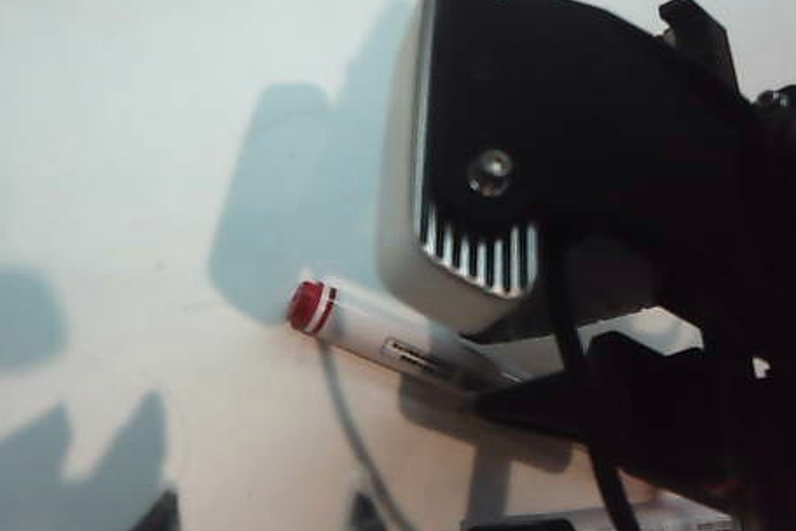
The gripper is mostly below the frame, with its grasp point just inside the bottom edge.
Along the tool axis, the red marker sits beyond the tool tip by 0.130 metres.
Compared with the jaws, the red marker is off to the right.
